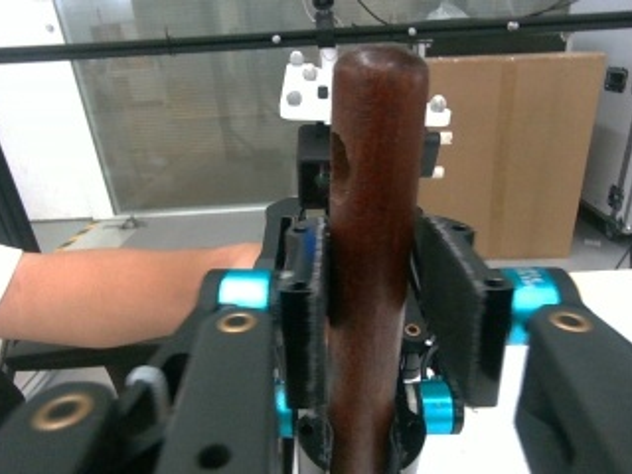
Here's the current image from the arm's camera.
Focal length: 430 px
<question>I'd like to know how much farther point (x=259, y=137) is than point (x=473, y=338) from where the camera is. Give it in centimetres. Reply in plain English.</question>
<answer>Around 251.2 cm deeper.</answer>
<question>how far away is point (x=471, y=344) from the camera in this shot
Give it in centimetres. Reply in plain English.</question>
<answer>Maybe 7.2 cm.</answer>
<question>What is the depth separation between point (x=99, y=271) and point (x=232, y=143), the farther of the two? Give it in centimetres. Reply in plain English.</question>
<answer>Approximately 222.6 cm.</answer>
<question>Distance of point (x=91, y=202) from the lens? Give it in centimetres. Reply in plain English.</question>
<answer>About 269.1 cm from the camera.</answer>
